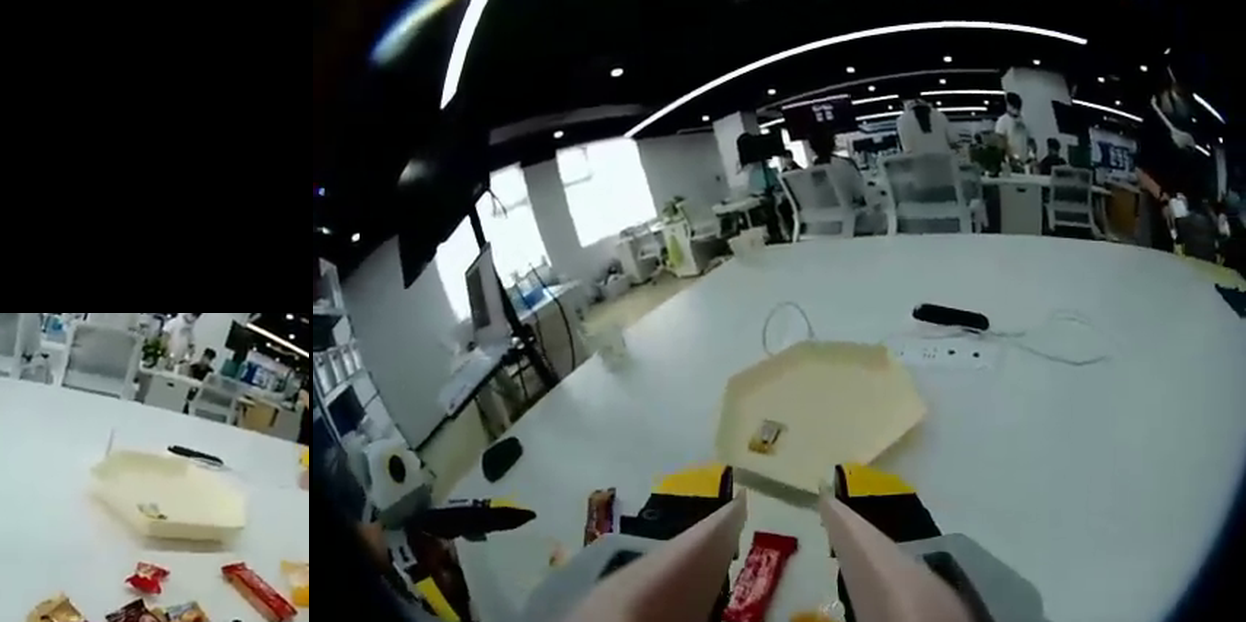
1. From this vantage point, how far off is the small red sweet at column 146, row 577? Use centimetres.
25.6
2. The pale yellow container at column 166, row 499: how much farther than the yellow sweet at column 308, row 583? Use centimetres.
13.9
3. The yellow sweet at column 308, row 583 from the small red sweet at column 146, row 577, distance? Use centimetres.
17.1
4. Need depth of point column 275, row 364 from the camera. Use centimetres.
513.7
